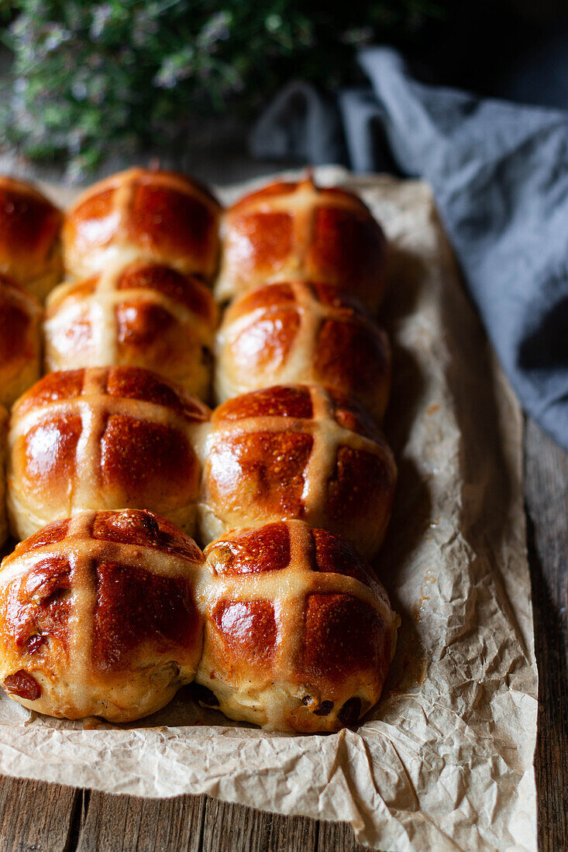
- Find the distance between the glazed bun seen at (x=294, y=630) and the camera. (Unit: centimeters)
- 43.1 cm
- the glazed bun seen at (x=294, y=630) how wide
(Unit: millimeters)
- 72 mm
